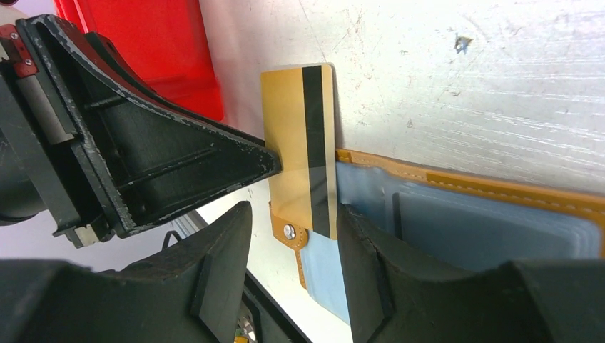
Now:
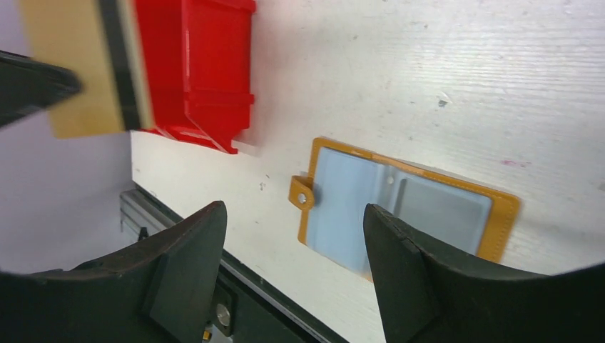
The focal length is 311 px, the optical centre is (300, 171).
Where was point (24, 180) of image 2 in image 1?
hidden
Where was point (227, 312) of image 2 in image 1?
[251, 327]
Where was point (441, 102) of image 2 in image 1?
[459, 42]
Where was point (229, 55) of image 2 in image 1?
[163, 28]
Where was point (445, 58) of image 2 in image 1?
out of view
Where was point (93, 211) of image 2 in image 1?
hidden
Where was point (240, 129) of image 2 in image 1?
hidden
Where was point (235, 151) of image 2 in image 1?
hidden
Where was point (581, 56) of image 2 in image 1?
out of view
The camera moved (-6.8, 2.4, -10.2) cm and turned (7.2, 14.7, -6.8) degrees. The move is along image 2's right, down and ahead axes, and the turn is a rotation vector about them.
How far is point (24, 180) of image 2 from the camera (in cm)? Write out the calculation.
Same point in image 1: hidden, so can't triangulate
Depth by eye ≈ 51.2 cm
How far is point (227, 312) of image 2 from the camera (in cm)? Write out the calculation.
Same point in image 1: (251, 327)
Lens distortion: small
Without the rotation = (251, 327) rotated by (-7.2, -14.7, 6.8) degrees = (131, 384)
Disparity in x = 131 − 227 = -96 px
Pixels from centre = 131 − 300 = -169 px
Depth = (focal length × move right − pixels from centre × move ahead) / disparity = (311 × (-6.8) − (-169) × (-10.2)) / (-96) = (-2114.8 − 1723.8) / (-96) = -3838.6 / (-96) = 40.0 cm
